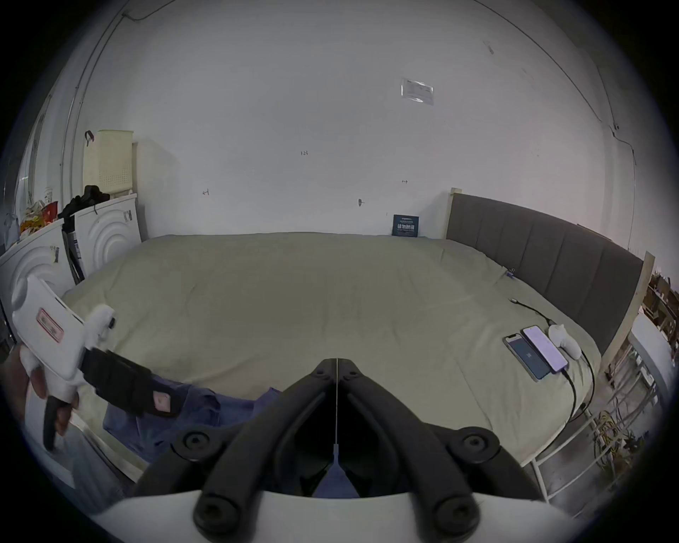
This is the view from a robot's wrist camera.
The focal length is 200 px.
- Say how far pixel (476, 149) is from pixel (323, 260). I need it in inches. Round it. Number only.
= 52
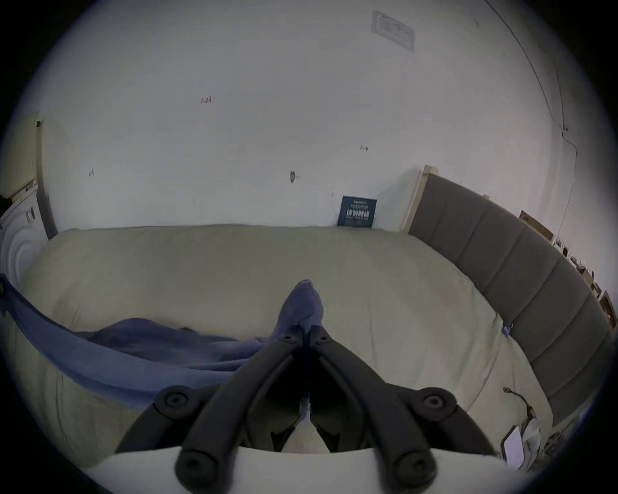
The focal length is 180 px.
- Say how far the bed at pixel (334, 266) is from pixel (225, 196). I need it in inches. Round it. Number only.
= 19
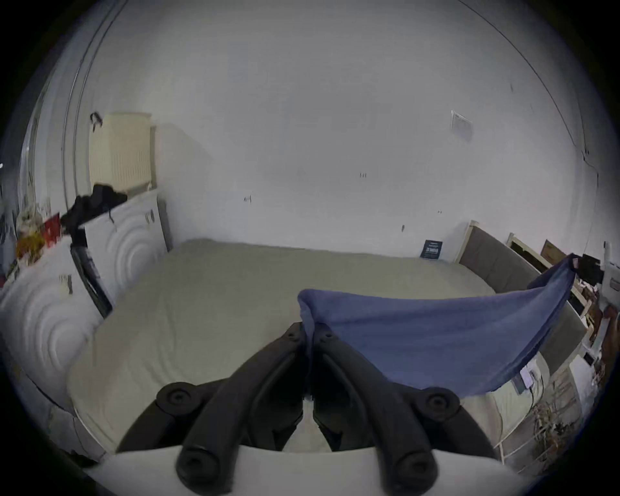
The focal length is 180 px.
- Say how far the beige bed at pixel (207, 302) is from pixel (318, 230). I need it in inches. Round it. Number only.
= 29
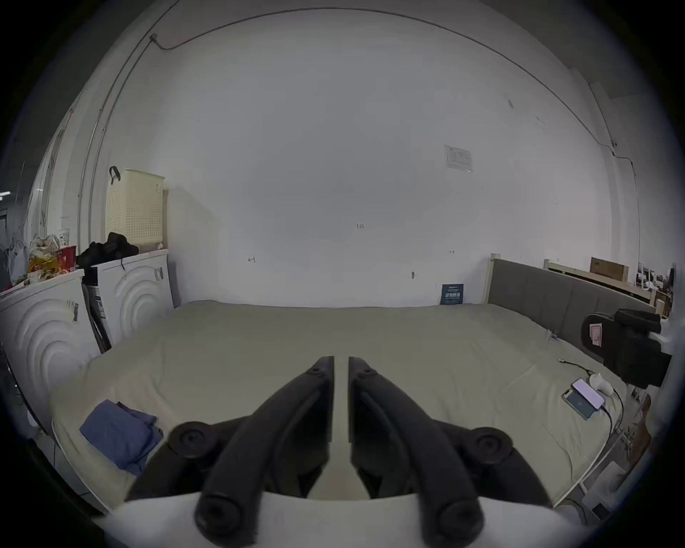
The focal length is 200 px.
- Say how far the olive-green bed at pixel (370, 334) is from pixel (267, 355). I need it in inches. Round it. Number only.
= 17
